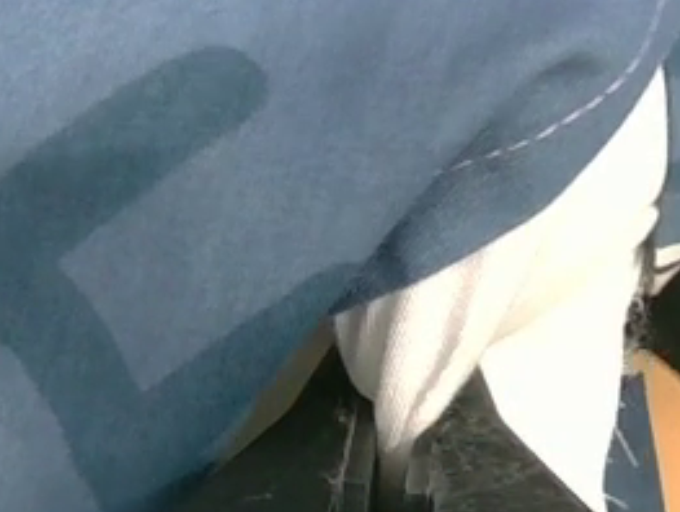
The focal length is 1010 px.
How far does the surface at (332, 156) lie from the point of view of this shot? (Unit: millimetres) About 105 mm
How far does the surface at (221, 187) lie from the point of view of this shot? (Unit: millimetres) About 105 mm
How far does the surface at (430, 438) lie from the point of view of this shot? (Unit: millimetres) About 101 mm
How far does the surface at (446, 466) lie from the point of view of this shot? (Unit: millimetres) About 93 mm
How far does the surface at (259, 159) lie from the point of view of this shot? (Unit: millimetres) About 105 mm
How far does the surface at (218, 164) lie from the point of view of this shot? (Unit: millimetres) About 105 mm
